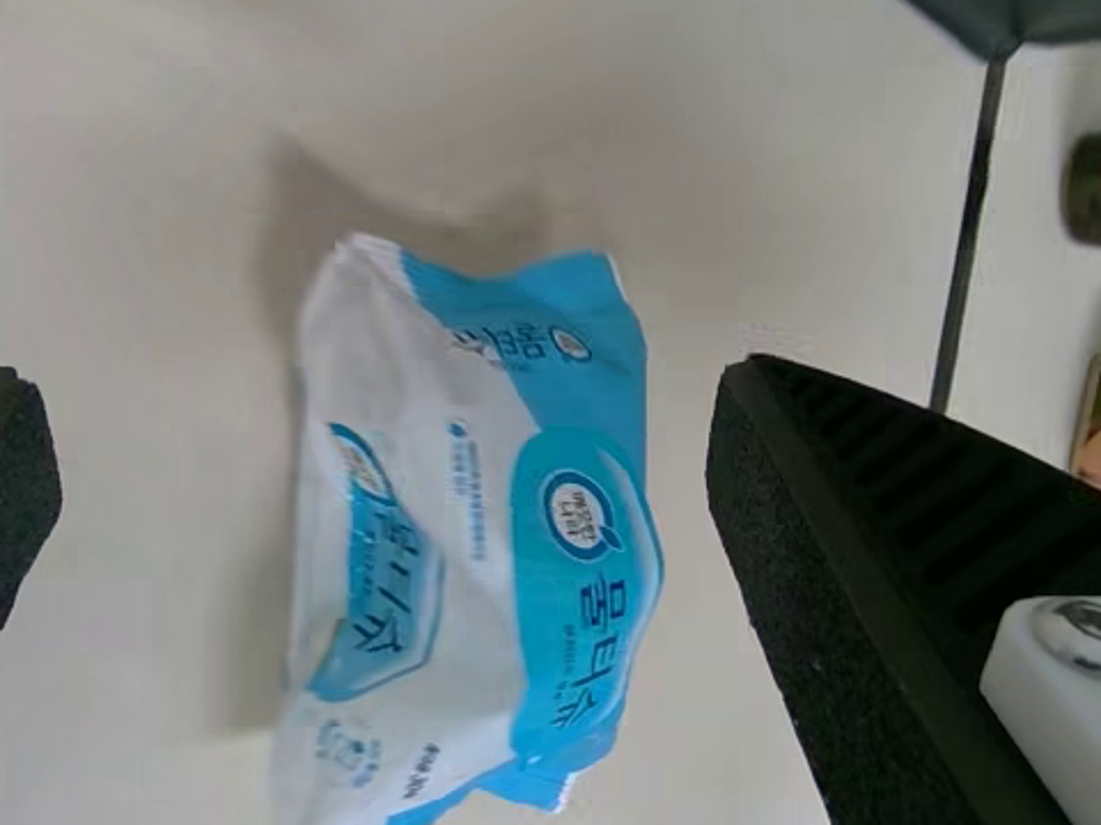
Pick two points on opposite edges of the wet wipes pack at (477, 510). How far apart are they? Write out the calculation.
True span ≈ 11.0 cm
Edges: (459, 801), (492, 277)
Span in the image = sqrt((492 - 459)^2 + (801 - 277)^2) = 525 px
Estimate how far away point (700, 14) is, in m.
0.268
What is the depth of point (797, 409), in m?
0.101
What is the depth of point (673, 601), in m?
0.292
